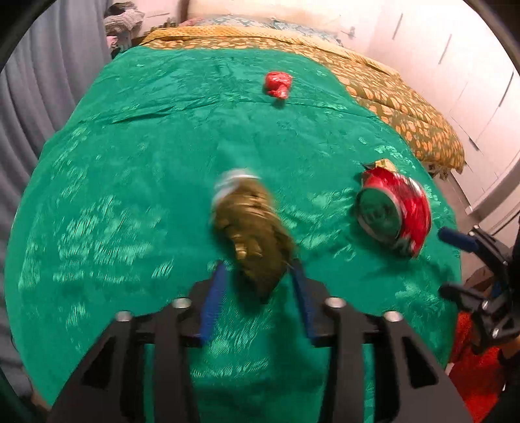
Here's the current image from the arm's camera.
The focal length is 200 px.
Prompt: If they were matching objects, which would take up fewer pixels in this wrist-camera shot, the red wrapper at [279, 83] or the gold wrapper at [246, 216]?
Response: the red wrapper

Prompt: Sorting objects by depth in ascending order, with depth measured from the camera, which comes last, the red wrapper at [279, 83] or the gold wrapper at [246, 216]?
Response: the red wrapper

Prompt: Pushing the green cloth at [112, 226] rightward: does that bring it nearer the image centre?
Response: yes

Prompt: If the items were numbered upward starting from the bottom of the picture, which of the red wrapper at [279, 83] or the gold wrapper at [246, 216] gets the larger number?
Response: the red wrapper

